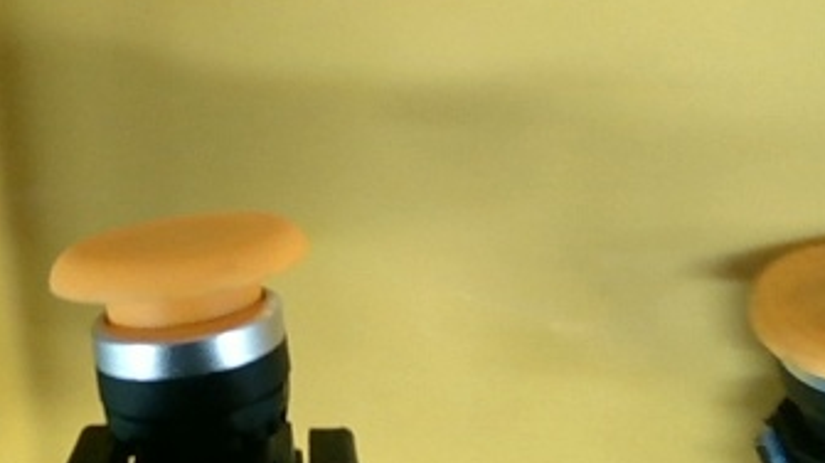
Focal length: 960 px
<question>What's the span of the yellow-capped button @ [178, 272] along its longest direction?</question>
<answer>Somewhere around 40 mm.</answer>
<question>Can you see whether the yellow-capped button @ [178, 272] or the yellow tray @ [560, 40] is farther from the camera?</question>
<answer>The farther one is the yellow tray.</answer>
